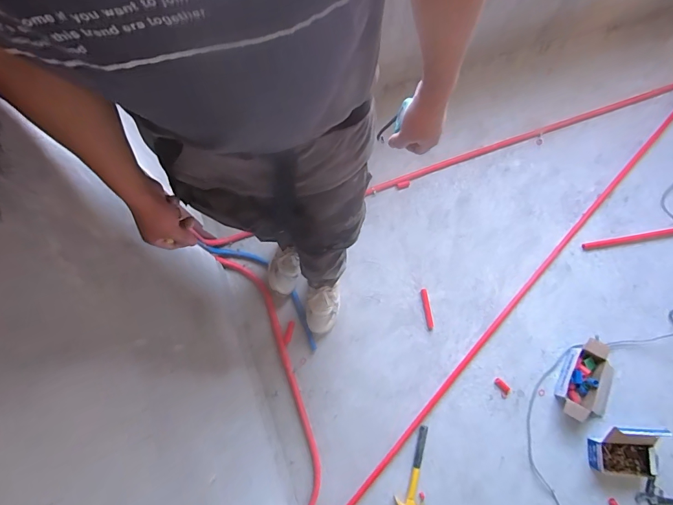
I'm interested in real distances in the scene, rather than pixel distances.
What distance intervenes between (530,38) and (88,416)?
1924 millimetres

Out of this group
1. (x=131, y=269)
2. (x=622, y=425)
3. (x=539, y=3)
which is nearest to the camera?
(x=131, y=269)

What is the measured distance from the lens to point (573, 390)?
1.320 m

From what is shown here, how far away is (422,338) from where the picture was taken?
1383mm

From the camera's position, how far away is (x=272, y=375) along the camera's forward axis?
1337 mm

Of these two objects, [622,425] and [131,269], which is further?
[622,425]

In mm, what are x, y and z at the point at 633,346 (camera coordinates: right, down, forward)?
(1061, 335, 1357)

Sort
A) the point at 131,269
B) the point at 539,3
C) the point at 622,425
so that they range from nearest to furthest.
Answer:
the point at 131,269 < the point at 622,425 < the point at 539,3

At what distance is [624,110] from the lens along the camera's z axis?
5.310 ft

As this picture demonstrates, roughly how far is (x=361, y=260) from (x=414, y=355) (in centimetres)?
38.9

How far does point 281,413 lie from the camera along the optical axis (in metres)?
1.342

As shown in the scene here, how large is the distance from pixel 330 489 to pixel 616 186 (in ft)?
5.207

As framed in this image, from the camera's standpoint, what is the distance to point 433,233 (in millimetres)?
1479

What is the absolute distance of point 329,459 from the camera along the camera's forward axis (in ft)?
4.239

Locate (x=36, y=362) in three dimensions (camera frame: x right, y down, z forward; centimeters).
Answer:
(-28.0, 10.3, 36.9)

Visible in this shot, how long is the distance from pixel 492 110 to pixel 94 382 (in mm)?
1684

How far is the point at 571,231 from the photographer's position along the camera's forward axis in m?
1.463

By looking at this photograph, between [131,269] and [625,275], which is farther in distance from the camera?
[625,275]

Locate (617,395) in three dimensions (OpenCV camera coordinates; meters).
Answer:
(0.965, 0.490, 1.304)

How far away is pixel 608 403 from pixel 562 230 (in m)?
0.623

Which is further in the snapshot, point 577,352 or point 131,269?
point 577,352

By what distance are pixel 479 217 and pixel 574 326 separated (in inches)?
20.57

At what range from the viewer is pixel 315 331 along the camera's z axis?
1351 mm
